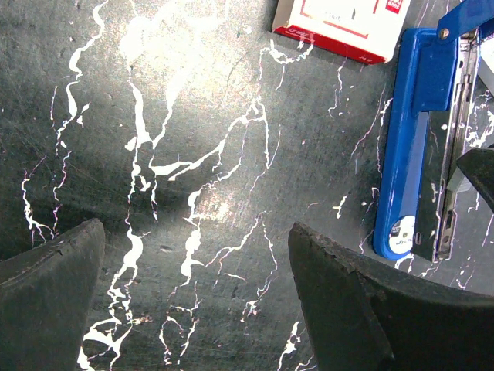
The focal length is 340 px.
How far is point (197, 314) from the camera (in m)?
0.206
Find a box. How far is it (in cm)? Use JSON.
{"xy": [352, 27], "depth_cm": 16.9}
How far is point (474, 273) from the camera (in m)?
0.283
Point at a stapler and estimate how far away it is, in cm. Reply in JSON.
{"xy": [438, 52], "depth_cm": 18.4}
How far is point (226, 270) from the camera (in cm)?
20.5
